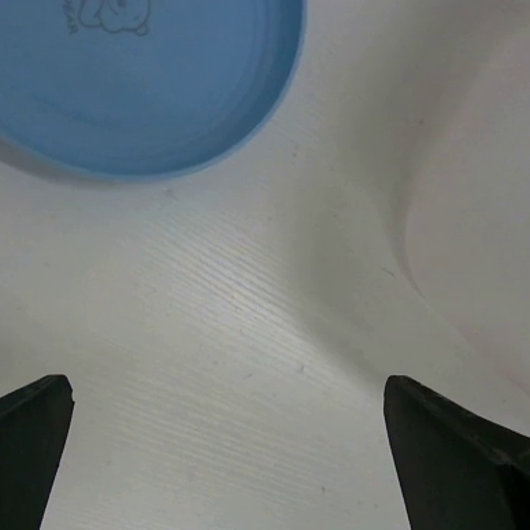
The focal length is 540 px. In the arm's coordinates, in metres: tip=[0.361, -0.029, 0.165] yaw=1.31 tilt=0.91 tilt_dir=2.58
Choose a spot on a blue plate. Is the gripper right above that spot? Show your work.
Blue plate: at (103, 76)
Going straight down, the gripper lands at: (145, 350)
Gap right in the image ≈ -0.021 m
Gap up in the image ≈ 0.142 m
Image right, in the arm's axes = (cos(yaw), sin(yaw)) = (cos(1.31), sin(1.31)) = (0.258, 0.966)
Image up, in the arm's axes = (-sin(yaw), cos(yaw)) = (-0.966, 0.258)
Move = gap right × image right + gap up × image up = -0.021 × (0.258, 0.966) + 0.142 × (-0.966, 0.258) = (-0.143, 0.016) m
New position = tip + move = (0.361, -0.029) + (-0.143, 0.016) = (0.218, -0.013) m
Distance to move = √((-0.143)² + 0.016²) = 0.144 m
Lined up (within 0.02 m)? 0.144 ≥ 0.02, so no
